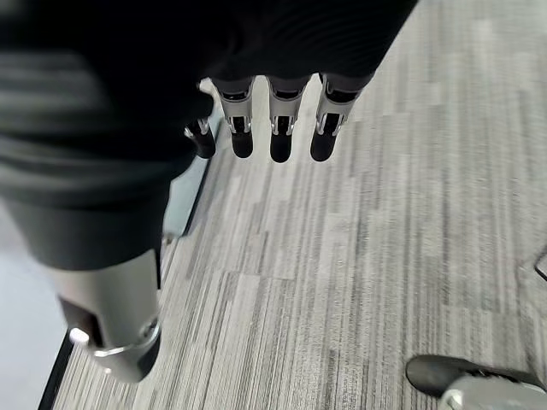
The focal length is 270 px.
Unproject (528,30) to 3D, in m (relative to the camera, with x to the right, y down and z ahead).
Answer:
(0.652, -0.453, 0.638)

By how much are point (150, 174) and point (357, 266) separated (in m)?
0.635

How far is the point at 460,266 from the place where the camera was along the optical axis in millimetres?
536

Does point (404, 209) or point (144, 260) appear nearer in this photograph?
point (144, 260)

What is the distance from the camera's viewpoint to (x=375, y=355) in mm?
548

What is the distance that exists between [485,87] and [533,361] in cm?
58.8

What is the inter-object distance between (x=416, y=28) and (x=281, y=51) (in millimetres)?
1000

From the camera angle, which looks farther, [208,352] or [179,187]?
[179,187]

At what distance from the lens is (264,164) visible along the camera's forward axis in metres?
0.923

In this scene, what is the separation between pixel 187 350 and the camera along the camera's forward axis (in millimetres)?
817

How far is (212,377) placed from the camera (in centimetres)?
73.7

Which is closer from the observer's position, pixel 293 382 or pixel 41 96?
pixel 41 96

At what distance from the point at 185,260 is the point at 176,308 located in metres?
0.164

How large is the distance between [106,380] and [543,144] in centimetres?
139.9

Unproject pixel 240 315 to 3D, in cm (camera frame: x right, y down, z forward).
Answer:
(-5.5, 27.6, 75.6)

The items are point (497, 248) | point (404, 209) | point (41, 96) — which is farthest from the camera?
point (404, 209)

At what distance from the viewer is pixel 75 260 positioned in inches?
2.54

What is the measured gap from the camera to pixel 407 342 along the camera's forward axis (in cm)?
53.2

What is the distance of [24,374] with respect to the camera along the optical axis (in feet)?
3.392

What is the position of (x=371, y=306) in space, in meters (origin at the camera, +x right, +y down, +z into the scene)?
(0.240, 0.193, 0.586)

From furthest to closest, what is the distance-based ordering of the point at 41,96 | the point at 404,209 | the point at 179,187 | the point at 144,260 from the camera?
the point at 179,187
the point at 404,209
the point at 144,260
the point at 41,96

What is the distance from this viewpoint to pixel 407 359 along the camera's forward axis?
52.2 centimetres

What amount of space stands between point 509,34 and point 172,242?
3.818ft
